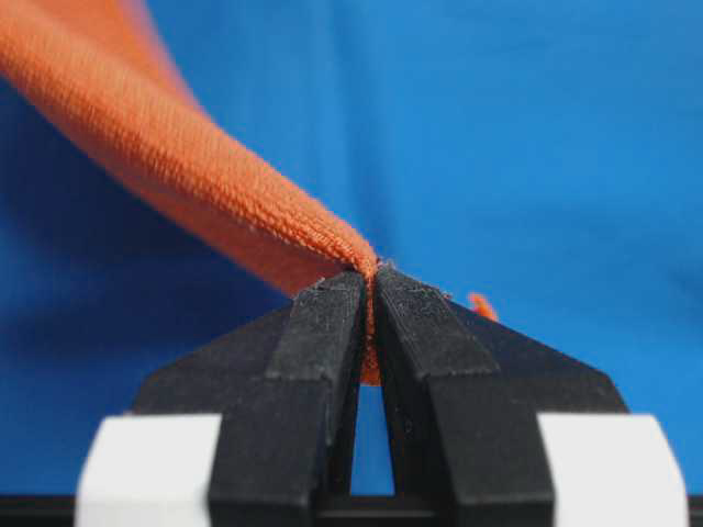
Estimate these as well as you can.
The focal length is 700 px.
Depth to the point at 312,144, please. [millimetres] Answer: About 337 mm.
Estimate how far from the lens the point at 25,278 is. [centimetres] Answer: About 31.2 cm.
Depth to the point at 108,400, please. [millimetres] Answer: About 299 mm.
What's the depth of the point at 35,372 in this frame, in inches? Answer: About 11.9 in.
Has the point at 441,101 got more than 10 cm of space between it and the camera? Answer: Yes.
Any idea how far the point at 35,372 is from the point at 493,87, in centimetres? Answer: About 25.5 cm.
